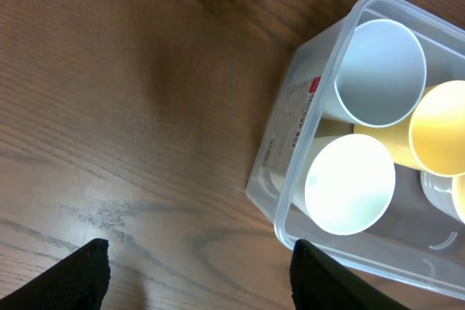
Straight-line range from the fingertips to the pale white cup at (345, 186): 166 mm.
Taken left-right from the claw, the container at (411, 250) is located 259 mm to the right.
The container at (411, 250) has a depth from the camera of 332 mm.
